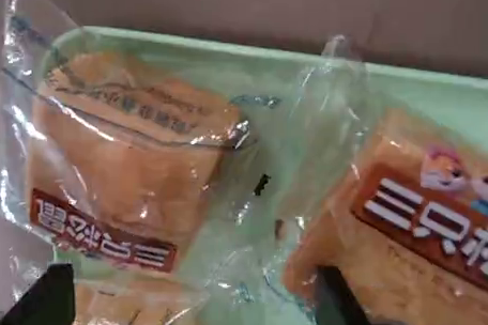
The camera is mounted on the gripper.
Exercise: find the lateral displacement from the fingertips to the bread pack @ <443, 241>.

Roughly 7.9 cm right for the bread pack @ <443, 241>.

